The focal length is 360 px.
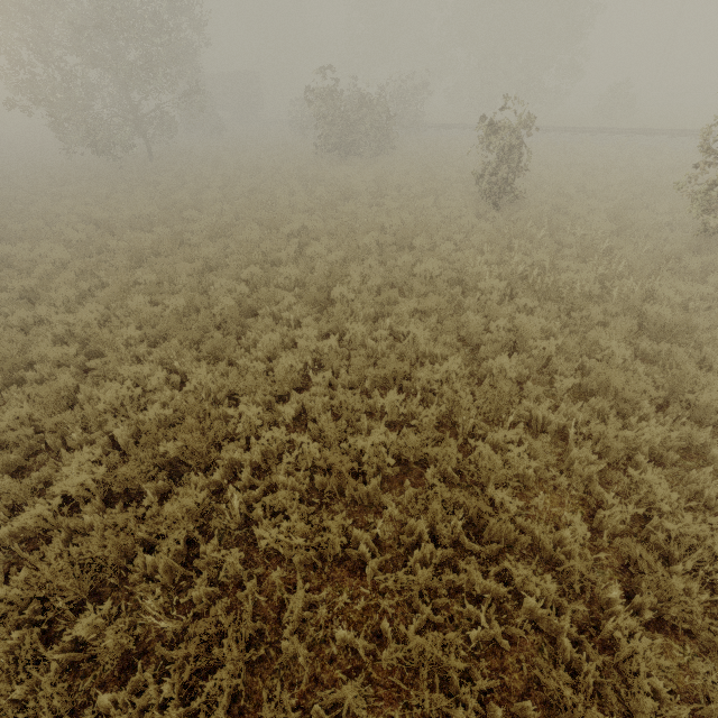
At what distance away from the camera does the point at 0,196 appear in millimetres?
19266

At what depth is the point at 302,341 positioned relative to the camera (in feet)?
22.7

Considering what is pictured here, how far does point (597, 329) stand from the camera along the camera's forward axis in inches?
265

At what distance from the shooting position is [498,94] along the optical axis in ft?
109

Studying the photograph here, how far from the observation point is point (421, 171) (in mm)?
17875

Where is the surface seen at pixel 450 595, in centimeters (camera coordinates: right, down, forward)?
(99, 255, 388)

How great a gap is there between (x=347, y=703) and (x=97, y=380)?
6754 mm

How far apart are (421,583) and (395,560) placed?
1.72 ft

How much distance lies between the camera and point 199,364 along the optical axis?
258 inches

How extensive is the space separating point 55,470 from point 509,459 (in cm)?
653

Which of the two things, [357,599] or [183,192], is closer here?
[357,599]

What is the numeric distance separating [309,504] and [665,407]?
19.1 feet

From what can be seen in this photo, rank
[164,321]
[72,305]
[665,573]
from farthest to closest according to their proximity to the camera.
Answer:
[72,305], [164,321], [665,573]

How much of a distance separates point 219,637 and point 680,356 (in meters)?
7.78

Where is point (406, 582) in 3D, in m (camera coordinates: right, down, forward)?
(0.53, 2.49, 4.00)

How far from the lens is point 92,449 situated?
5.45 metres

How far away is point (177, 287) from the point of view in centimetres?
957

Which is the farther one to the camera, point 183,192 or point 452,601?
point 183,192

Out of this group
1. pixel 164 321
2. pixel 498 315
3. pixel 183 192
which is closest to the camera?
pixel 498 315

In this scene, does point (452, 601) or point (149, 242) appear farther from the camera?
point (149, 242)

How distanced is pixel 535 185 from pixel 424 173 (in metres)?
5.10
